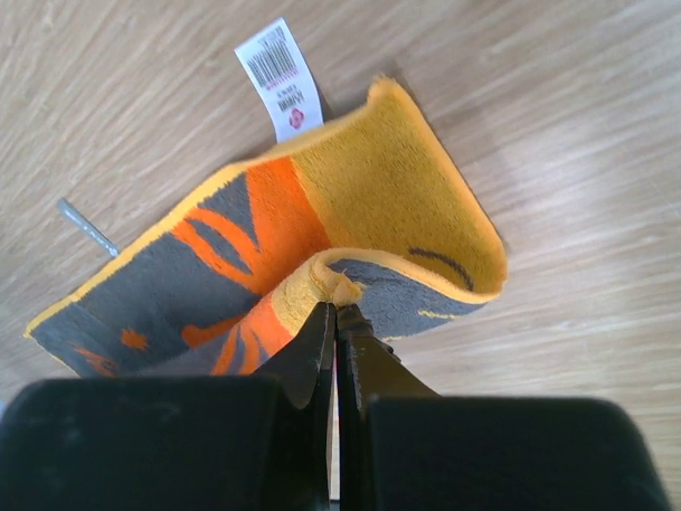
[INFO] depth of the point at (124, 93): 23.7 centimeters
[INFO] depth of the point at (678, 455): 24.0 centimeters
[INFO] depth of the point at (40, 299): 42.5 centimeters
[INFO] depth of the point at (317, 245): 24.7 centimeters
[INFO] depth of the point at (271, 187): 23.6 centimeters
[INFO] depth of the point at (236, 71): 20.5 centimeters
